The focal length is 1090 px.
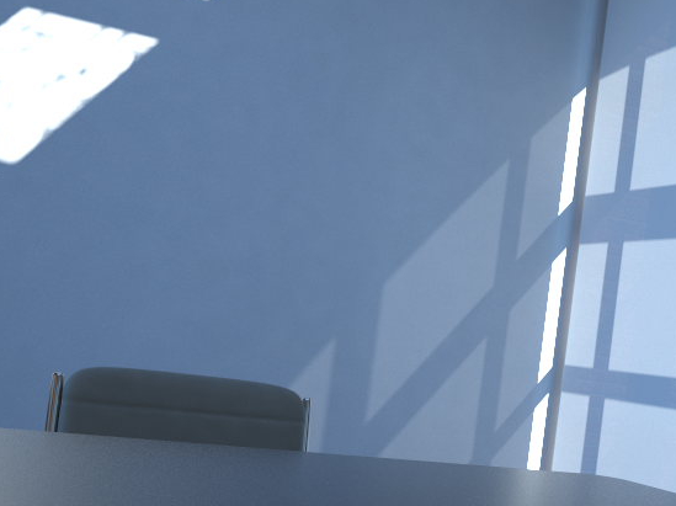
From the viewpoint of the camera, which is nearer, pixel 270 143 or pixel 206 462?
pixel 206 462

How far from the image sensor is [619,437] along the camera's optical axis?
16.1 ft

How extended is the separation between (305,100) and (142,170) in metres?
0.82

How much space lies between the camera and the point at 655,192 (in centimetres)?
497

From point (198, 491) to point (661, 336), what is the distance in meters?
3.68

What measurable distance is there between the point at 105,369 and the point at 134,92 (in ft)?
8.90

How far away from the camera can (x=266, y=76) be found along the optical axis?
5.01 meters

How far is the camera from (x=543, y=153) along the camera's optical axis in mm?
5542

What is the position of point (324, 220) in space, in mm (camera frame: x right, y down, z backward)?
(-60, -147, -5092)

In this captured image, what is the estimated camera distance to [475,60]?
5.41 metres

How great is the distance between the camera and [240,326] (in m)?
4.93

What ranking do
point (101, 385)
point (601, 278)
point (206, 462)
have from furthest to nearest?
point (601, 278), point (101, 385), point (206, 462)

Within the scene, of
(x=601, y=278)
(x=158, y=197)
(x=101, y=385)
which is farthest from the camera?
(x=601, y=278)

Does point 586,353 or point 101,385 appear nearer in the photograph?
point 101,385

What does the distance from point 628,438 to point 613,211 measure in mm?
1128

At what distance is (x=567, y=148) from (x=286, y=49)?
1560 mm

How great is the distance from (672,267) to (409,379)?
4.45ft

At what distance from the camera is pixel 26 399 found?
4591 mm

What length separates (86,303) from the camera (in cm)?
469

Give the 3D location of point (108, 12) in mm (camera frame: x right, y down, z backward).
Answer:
(-955, -1007, -4763)

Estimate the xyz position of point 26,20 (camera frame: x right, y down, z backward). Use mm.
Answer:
(-1258, -943, -4639)

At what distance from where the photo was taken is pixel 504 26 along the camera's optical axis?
547cm
